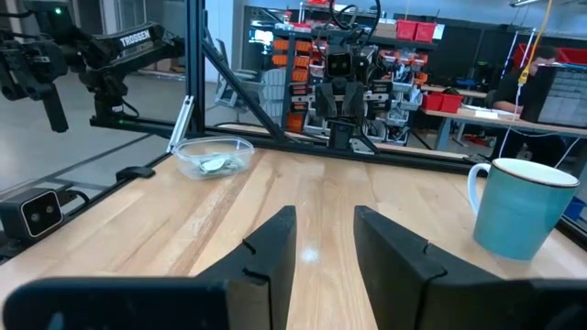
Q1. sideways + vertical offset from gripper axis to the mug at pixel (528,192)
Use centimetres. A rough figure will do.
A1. 28 to the right / 10 down

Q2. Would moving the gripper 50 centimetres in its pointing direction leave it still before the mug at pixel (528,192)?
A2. No.

